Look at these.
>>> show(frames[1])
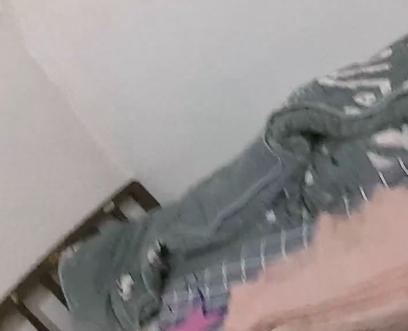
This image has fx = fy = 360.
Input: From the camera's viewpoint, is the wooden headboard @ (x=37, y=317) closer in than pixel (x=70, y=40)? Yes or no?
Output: yes
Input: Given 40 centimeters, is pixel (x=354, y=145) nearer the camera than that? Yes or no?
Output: no
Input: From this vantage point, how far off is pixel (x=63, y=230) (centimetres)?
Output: 120.5
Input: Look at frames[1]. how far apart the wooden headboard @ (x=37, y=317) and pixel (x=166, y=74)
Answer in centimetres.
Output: 88.8
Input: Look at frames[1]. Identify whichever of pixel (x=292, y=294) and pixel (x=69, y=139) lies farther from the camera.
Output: pixel (x=69, y=139)
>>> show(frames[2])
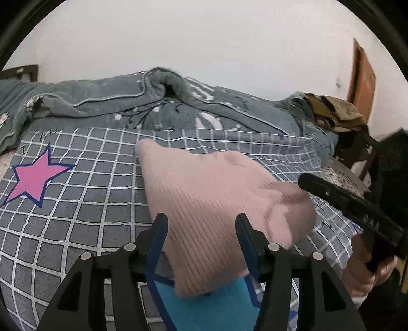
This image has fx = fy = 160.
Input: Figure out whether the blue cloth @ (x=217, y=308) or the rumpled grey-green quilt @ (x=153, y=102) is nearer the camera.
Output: blue cloth
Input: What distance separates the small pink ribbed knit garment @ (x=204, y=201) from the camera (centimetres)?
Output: 15.1
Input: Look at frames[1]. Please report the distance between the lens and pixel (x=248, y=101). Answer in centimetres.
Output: 107.7
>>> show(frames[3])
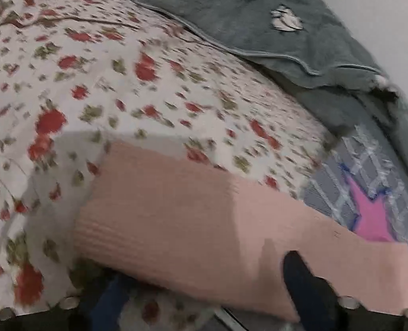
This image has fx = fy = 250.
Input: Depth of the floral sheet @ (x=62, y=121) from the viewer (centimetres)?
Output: 12.2
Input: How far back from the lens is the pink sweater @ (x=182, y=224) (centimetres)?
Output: 10.6
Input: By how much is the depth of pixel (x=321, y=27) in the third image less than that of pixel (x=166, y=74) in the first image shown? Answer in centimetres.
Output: 79.4
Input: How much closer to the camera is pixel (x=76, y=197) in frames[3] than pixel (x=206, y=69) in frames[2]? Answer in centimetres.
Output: 57.8
